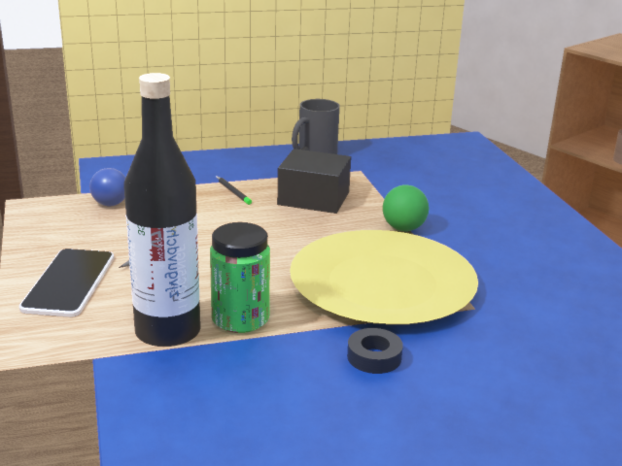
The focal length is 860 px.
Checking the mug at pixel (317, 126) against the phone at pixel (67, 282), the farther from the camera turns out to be the mug.
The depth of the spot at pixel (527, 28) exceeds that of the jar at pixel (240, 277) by 9ft.
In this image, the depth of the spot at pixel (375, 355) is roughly 3ft.
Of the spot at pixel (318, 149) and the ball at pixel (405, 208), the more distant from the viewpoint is the spot at pixel (318, 149).
